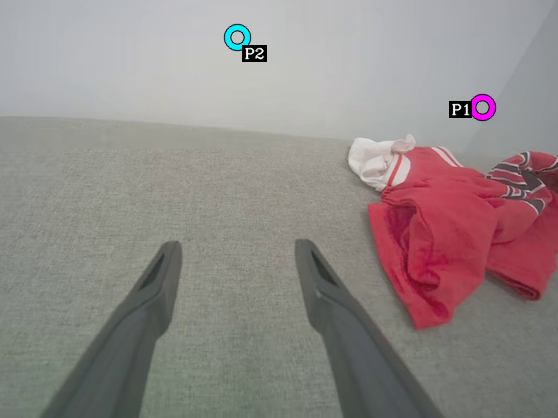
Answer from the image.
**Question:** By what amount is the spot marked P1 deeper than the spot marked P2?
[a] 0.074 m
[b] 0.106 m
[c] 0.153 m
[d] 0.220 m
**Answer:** [d]

